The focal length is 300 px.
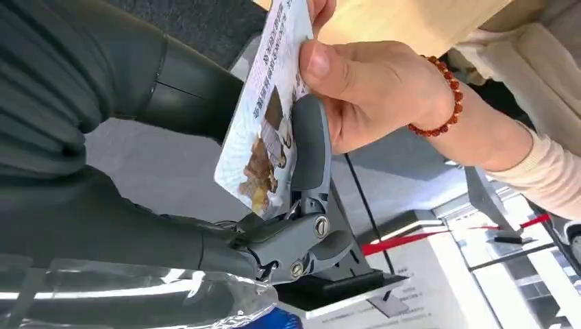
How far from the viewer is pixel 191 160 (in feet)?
6.47

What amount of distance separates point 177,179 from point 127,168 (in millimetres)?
350

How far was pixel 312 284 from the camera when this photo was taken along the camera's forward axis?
884mm

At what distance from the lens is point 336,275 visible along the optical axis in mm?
936

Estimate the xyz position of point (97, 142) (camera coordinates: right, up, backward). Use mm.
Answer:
(-1047, 129, -1592)

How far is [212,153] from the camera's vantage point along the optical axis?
1971mm

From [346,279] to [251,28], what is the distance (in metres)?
1.04

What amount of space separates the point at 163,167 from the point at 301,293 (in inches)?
56.59

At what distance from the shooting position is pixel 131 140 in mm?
1650

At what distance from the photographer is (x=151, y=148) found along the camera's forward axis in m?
1.75

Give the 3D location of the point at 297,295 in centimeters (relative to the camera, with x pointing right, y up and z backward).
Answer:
(1.7, -36.5, -84.0)

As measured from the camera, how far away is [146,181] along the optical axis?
6.664ft

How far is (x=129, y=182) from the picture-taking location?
1987 millimetres

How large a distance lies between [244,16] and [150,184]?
4.593 feet
